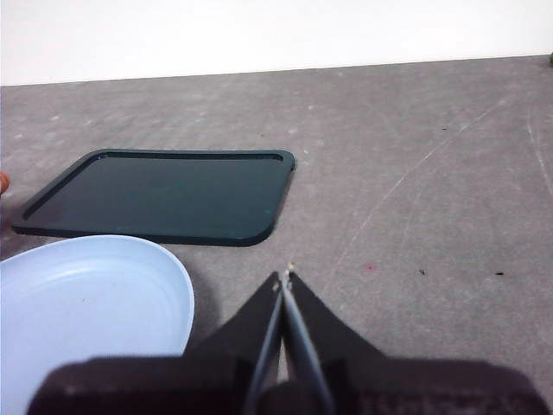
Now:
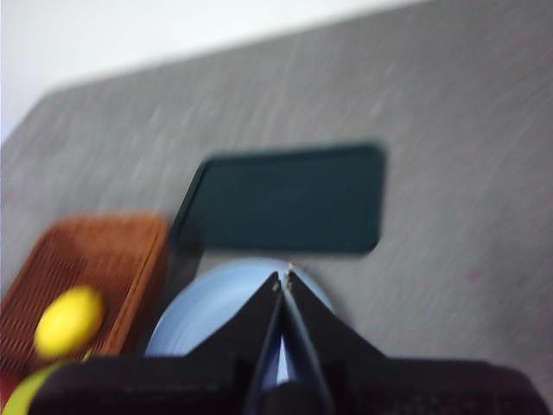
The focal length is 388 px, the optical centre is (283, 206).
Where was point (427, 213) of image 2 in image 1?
[328, 211]
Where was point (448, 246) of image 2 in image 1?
[346, 240]
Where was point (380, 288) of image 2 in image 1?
[264, 275]
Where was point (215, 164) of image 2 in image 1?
[106, 156]
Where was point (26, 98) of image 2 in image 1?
out of view
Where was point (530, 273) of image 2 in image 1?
[430, 267]
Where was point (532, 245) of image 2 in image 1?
[434, 242]
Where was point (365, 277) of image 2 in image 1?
[248, 264]
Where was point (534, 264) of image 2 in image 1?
[435, 259]
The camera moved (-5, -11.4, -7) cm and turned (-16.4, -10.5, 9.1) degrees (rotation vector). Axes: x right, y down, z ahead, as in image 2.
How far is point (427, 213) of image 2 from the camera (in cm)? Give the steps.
In image 1: (328, 211)
Lens distortion: small
Without the rotation = (328, 211) rotated by (16.4, 10.5, -9.1) degrees = (397, 81)
Parallax in y = 81 - 213 = -132 px
Pixels from centre = 81 - 206 = -125 px
Depth = (focal length × move down - pixels from centre × move ahead) / parallax = (388 × (-11.4) - (-125) × (-7)) / (-132) = (-4423.2 - 875) / (-132) = -5298.2 / (-132) = 40.1 cm
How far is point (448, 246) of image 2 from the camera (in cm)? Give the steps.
In image 1: (346, 240)
Lens distortion: small
Without the rotation = (346, 240) rotated by (16.4, 10.5, -9.1) degrees = (420, 110)
Parallax in y = 110 - 246 = -136 px
Pixels from centre = 110 - 206 = -96 px
Depth = (focal length × move down - pixels from centre × move ahead) / parallax = (388 × (-11.4) - (-96) × (-7)) / (-136) = (-4423.2 - 672) / (-136) = -5095.2 / (-136) = 37.5 cm
